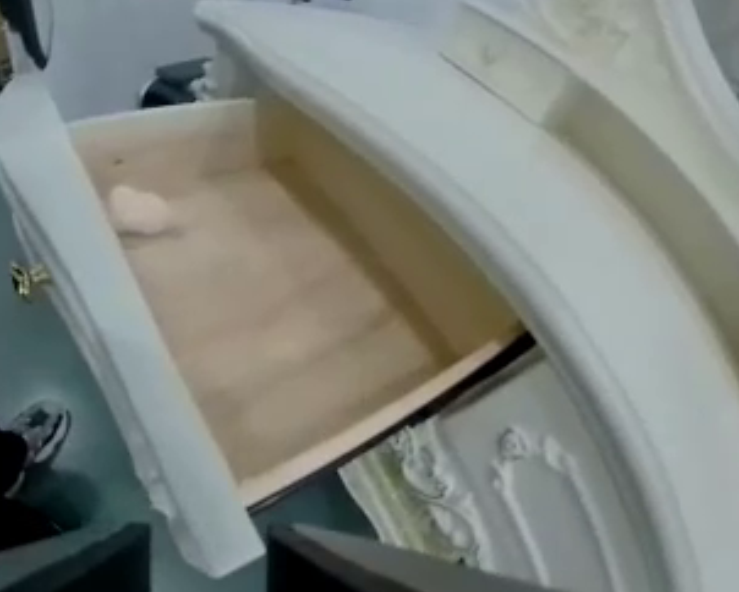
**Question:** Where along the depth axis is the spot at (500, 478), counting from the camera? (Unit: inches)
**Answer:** 11.1

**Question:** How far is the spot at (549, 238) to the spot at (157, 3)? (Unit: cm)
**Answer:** 100.1

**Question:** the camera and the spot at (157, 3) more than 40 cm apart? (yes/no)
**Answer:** Yes

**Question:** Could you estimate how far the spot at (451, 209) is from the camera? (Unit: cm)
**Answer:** 24.7

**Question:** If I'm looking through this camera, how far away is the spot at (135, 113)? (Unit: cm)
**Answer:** 25.6

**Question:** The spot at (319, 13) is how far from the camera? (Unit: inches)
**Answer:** 17.7

